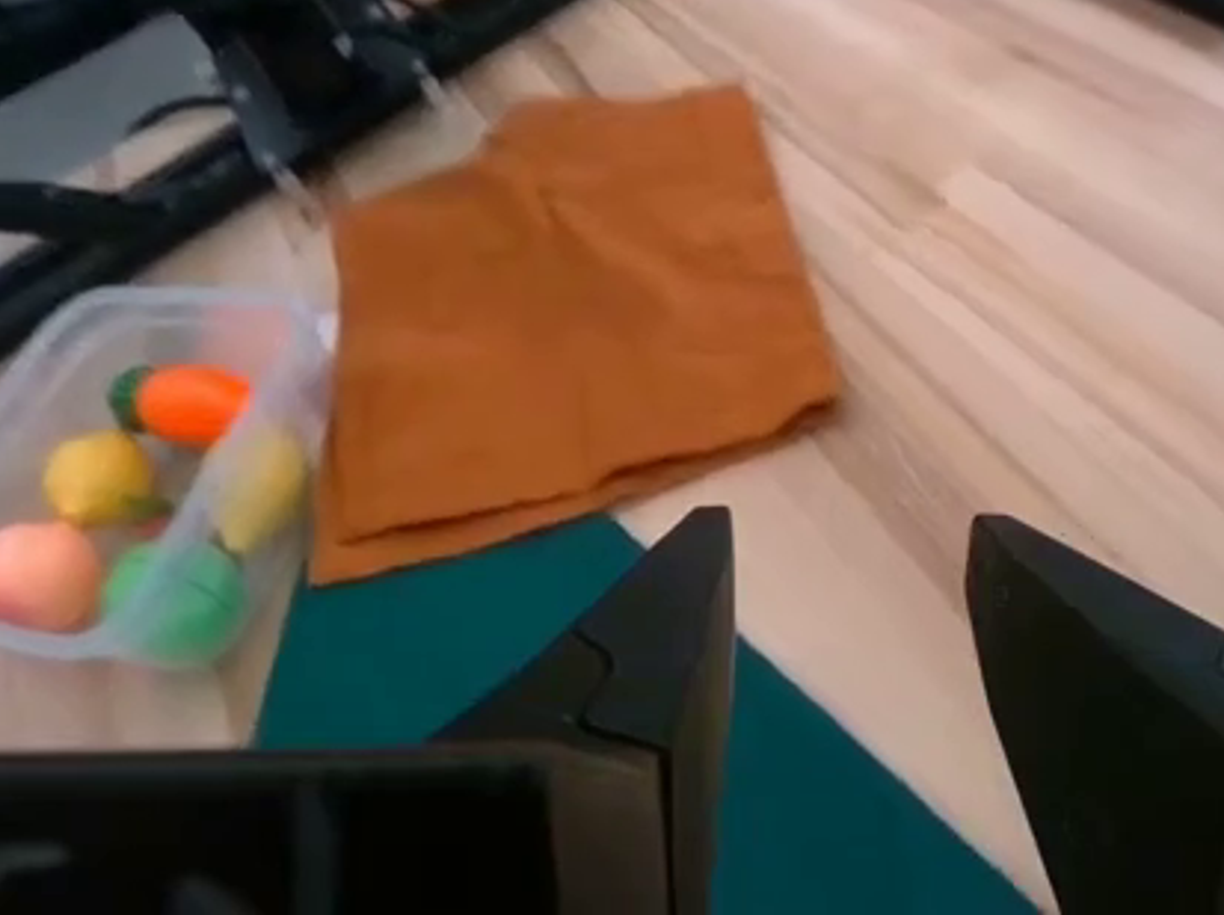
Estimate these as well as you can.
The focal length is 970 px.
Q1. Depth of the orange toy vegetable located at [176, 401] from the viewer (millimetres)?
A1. The depth is 453 mm.

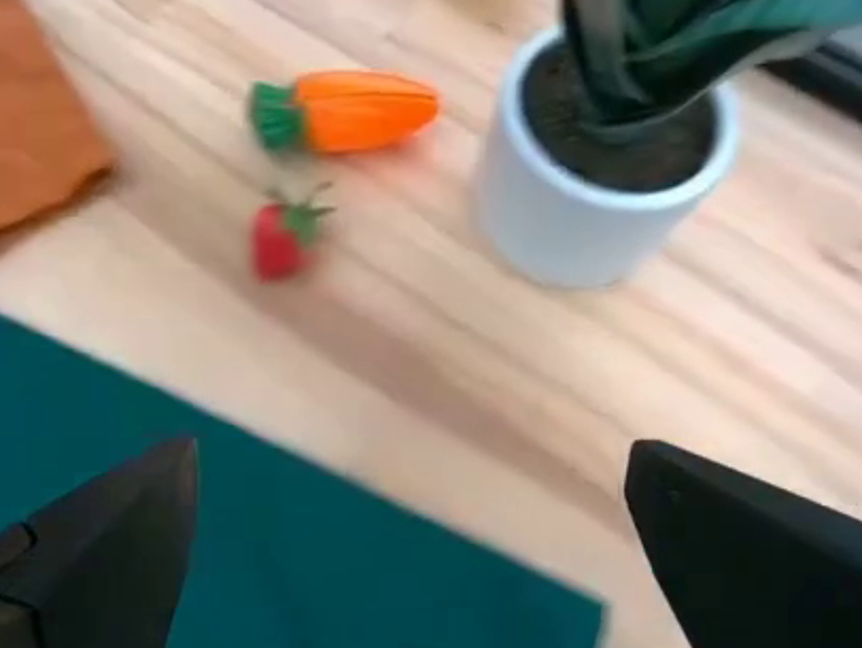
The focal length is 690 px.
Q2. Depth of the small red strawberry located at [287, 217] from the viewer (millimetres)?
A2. The depth is 310 mm.

